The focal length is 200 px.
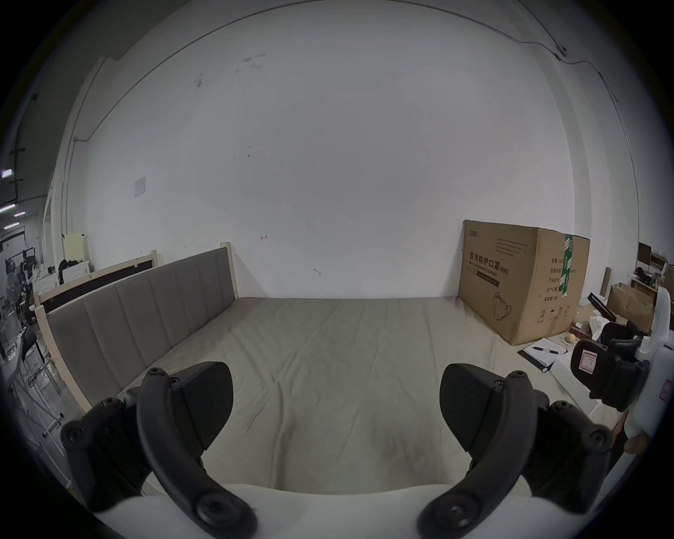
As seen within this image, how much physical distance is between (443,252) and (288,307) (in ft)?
3.25

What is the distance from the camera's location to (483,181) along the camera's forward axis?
3.181 feet

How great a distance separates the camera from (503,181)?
3.097 feet

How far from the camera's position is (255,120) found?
99.2 centimetres

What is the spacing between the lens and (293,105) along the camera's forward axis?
37.58 inches

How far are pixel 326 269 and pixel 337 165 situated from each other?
62.3 centimetres

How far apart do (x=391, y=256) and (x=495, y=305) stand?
0.65 m

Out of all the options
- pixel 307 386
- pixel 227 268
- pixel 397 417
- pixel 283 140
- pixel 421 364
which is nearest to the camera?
pixel 397 417

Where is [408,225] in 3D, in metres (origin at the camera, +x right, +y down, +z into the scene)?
(0.413, -0.264, 1.104)

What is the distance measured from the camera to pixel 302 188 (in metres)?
1.10

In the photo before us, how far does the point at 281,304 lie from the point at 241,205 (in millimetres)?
685

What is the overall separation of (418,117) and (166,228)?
1.99 metres

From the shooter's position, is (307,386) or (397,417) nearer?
(397,417)

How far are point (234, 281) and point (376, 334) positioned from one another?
39.67 inches

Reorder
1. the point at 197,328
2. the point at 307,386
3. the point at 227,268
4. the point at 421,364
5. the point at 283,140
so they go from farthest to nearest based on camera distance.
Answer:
1. the point at 227,268
2. the point at 283,140
3. the point at 197,328
4. the point at 421,364
5. the point at 307,386

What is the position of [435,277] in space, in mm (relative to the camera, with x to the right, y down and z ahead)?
(618, 46, 1164)

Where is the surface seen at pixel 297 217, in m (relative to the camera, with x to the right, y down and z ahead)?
(-0.240, -0.314, 1.146)

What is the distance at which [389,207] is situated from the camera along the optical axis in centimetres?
108.8

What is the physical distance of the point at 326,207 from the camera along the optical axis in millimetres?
1118

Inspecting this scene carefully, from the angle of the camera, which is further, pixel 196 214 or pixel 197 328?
pixel 196 214

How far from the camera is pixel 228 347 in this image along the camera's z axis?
2.319ft

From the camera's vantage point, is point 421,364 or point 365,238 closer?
point 421,364

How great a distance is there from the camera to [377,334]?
0.81 metres
